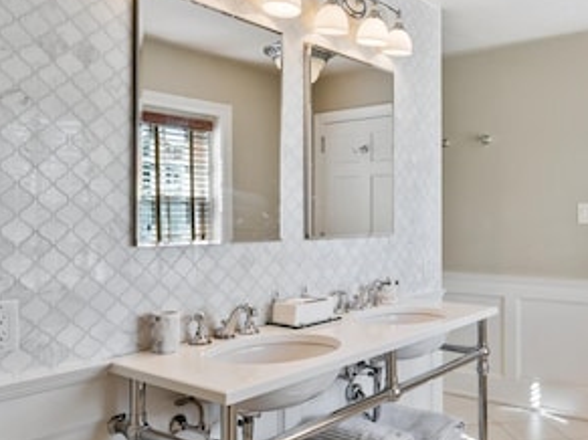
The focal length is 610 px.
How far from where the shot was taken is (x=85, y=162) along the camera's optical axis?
1.78 meters

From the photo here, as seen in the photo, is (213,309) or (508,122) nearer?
(213,309)

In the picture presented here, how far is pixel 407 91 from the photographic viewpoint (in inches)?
117

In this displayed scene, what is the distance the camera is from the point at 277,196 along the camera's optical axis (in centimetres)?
235

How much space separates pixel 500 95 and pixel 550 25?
0.58 m

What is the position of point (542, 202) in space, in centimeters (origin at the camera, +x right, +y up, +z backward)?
(159, 11, -367)

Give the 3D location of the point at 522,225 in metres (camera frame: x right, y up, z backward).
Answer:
(1.49, -0.03, -3.77)

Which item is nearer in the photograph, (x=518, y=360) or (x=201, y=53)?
(x=201, y=53)

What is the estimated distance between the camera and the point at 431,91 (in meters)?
3.14

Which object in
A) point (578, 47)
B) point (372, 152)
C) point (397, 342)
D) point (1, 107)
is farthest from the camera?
point (578, 47)

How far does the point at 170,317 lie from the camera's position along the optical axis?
73.8 inches

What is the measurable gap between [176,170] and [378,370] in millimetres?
1215

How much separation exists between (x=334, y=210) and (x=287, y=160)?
34 cm

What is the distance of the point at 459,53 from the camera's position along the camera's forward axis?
404 cm

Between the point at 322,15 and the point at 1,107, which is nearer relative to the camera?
the point at 1,107

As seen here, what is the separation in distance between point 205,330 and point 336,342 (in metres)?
0.42

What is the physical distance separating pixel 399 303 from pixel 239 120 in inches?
45.3

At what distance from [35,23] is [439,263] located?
7.18 ft

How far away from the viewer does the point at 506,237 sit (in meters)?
3.86

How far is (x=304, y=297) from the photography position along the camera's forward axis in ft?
7.84

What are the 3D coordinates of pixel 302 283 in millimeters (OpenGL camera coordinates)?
(44, -251, -2435)

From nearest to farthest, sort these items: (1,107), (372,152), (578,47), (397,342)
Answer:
(1,107)
(397,342)
(372,152)
(578,47)

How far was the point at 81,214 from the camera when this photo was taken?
177 centimetres
